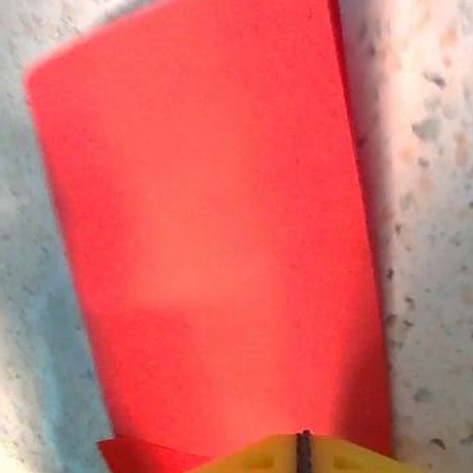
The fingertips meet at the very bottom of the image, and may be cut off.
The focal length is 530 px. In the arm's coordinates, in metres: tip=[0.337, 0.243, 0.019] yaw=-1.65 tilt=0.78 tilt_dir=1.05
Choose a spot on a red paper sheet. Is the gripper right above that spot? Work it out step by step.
Red paper sheet: at (193, 119)
Spot straight below the gripper: (333, 445)
Gap right in the picture ≈ -0.034 m
Gap up in the picture ≈ 0.063 m
Picture right, in the arm's axes = (cos(yaw), sin(yaw)) = (cos(-1.65), sin(-1.65)) = (-0.079, -0.997)
Picture up, in the arm's axes = (-sin(yaw), cos(yaw)) = (0.997, -0.079)
Move = gap right · picture right + gap up · picture up = -0.034 · (-0.079, -0.997) + 0.063 · (0.997, -0.079) = (0.065, 0.029) m
New position = tip + move = (0.337, 0.243) + (0.065, 0.029) = (0.402, 0.272) m
Distance to move = √(0.065² + 0.029²) = 0.071 m
Lined up (within 0.02 m)? 0.071 ≥ 0.02, so no
